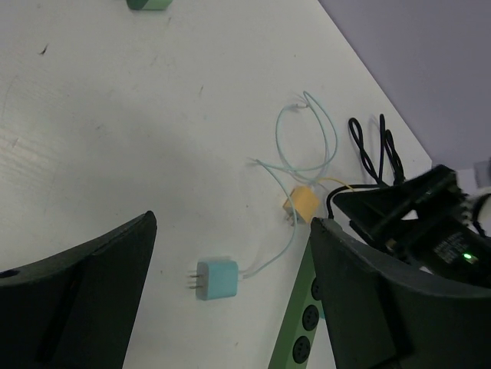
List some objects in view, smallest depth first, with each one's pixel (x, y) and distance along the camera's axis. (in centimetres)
1. light blue charger: [217, 278], 34.2 cm
2. green power strip: [291, 350], 41.2 cm
3. yellow charger: [306, 203], 45.1 cm

